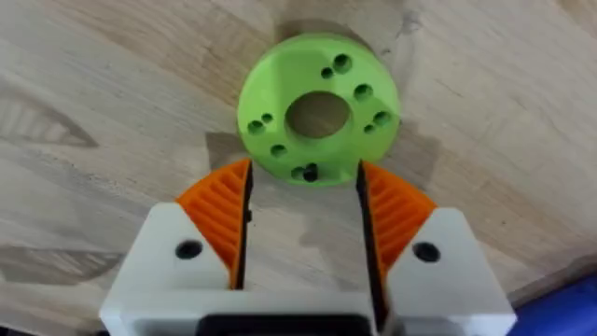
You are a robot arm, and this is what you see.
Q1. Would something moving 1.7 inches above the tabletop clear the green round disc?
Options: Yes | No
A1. Yes

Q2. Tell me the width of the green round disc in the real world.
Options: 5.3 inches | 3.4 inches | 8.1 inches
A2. 3.4 inches

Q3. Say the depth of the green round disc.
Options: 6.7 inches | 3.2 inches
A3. 6.7 inches

